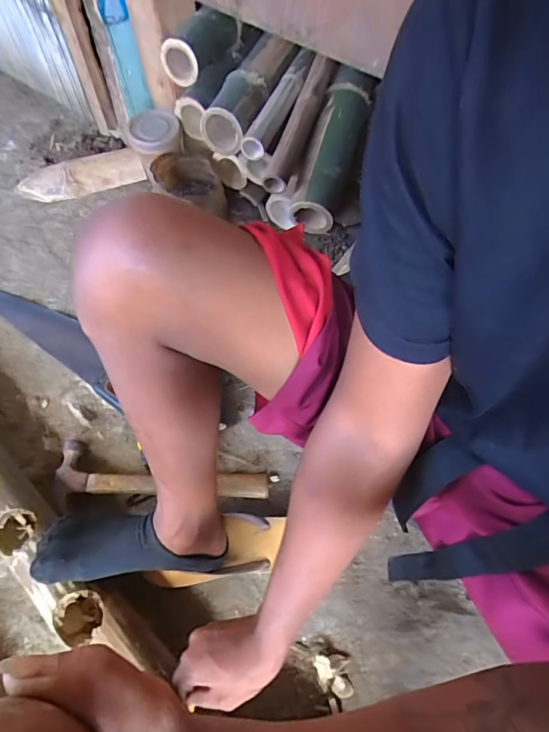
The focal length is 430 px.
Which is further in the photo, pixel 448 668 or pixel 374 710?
pixel 448 668

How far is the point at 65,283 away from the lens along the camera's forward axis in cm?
89.9

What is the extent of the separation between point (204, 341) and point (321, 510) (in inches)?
7.00

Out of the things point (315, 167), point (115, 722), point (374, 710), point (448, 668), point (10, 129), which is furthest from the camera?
point (10, 129)

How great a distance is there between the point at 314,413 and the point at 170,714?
0.916ft

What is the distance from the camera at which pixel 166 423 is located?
436 mm

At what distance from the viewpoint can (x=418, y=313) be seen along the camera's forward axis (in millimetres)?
252

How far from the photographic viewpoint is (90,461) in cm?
69.9

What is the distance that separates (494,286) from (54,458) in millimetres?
709

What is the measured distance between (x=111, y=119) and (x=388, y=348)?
1.131 m

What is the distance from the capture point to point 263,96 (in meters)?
0.845

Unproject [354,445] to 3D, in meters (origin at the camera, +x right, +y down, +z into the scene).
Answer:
(0.065, 0.064, 0.353)

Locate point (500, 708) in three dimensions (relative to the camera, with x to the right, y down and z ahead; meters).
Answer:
(0.117, 0.178, 0.225)

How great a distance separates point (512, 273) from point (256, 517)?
0.541 meters

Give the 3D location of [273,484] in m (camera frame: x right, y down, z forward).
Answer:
(-0.002, 0.189, 0.694)

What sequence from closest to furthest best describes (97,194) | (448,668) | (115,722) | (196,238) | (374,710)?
1. (115,722)
2. (374,710)
3. (196,238)
4. (448,668)
5. (97,194)

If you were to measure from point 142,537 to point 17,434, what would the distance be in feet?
1.108

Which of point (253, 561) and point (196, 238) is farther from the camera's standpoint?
point (253, 561)

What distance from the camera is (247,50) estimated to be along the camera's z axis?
0.939 metres

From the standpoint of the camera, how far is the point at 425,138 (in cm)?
18.7

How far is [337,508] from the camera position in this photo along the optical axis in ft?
1.219

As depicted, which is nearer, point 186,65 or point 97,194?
point 186,65

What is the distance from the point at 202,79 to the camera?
0.847 metres
